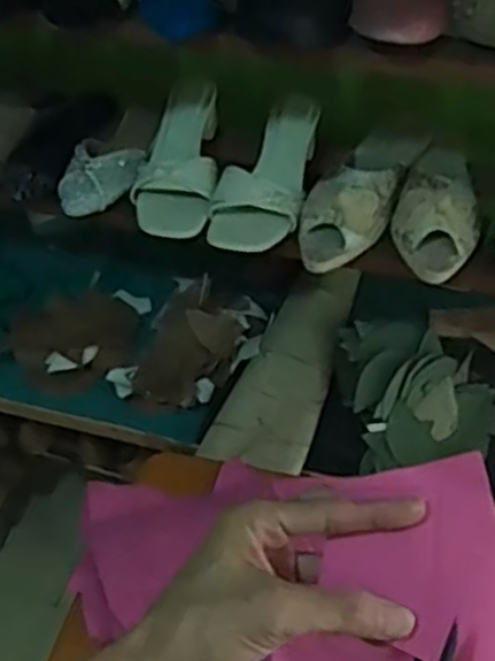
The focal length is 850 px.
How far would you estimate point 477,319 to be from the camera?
1235 millimetres

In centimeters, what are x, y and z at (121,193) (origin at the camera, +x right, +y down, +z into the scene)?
(-14.8, -15.8, 100.4)

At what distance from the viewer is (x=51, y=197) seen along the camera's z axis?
1.009 m

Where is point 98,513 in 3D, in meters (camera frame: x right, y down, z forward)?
(-0.160, 0.195, 0.891)

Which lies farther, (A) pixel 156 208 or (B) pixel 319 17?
(A) pixel 156 208

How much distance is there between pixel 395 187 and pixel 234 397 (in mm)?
316

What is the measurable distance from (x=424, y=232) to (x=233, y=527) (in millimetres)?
567

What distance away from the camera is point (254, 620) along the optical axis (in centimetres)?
38.2

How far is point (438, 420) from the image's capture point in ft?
3.527

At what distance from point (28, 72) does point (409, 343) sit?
73.9 cm

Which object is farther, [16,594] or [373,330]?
[16,594]

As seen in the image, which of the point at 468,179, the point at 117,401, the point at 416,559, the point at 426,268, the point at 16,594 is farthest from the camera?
the point at 16,594

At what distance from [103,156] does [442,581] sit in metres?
0.715

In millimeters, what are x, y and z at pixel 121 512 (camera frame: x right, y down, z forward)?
(-135, 194, 893)

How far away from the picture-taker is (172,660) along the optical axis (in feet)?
1.241

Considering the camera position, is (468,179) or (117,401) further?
(117,401)

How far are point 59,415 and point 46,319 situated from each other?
0.144 m

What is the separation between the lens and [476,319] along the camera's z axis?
1236mm

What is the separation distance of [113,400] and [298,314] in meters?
0.275

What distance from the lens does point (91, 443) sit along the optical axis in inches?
52.66

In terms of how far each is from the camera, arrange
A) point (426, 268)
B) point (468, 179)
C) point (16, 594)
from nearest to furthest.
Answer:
point (426, 268), point (468, 179), point (16, 594)

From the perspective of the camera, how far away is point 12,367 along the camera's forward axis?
3.836 ft

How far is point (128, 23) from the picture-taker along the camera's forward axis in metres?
0.789
